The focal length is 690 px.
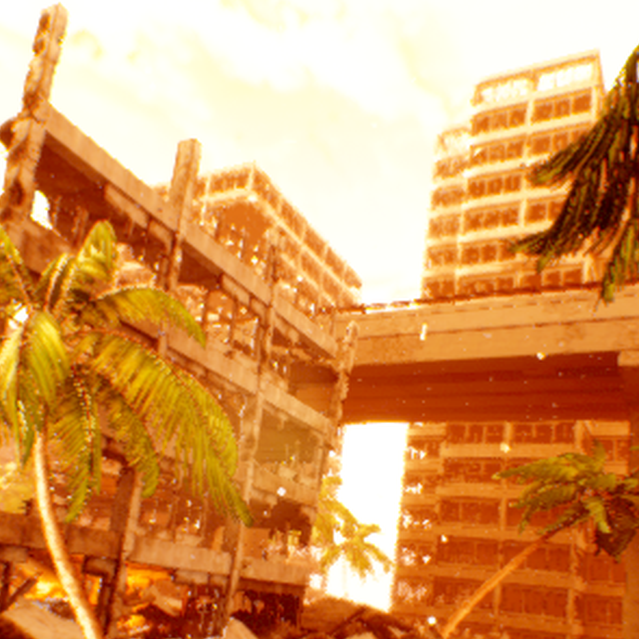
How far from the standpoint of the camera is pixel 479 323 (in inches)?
1407

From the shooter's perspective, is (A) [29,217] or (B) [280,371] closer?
(A) [29,217]

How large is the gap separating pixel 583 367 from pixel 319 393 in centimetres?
1656

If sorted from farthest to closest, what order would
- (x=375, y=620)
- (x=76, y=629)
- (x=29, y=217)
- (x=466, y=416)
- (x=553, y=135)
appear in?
(x=553, y=135), (x=466, y=416), (x=375, y=620), (x=29, y=217), (x=76, y=629)

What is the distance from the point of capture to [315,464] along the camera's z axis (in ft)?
87.5

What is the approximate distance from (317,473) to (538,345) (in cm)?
1390

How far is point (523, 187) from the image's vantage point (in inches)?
2297

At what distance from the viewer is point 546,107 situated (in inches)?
2434

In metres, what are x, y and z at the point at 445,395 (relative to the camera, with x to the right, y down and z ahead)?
(7.67, 4.81, 42.09)

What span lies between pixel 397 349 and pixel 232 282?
54.2 ft

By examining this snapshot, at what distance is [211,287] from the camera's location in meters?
23.8

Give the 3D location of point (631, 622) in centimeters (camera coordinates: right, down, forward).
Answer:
(1463, 1414, 3014)

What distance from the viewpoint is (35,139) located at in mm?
16529

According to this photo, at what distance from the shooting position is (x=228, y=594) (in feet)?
67.9

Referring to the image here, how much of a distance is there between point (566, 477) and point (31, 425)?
2288 cm

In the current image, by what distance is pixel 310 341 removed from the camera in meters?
27.0

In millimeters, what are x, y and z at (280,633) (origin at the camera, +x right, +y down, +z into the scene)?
(-1315, 10485, 21614)

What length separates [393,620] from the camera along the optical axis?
95.0ft

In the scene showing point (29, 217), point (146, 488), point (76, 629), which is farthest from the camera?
point (29, 217)

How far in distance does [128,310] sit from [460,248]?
5019 centimetres

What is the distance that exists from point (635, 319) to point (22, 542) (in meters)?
27.9

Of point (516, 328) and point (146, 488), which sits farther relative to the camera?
point (516, 328)

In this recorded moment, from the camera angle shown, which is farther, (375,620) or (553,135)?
(553,135)
